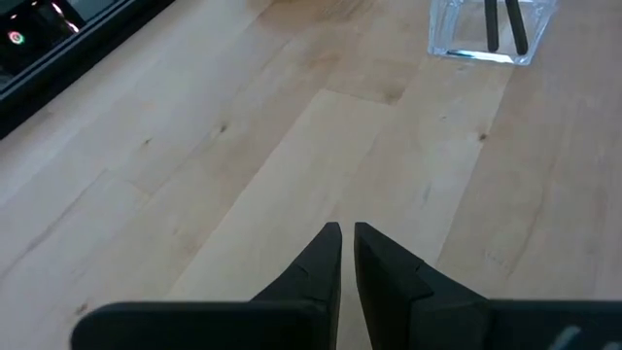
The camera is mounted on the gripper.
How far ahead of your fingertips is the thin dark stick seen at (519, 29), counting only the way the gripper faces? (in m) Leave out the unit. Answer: 0.084
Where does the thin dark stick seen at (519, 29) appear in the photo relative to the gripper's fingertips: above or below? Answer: above
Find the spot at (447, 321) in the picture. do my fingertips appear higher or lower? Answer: higher
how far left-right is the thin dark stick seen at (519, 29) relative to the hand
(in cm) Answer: right by 9.8
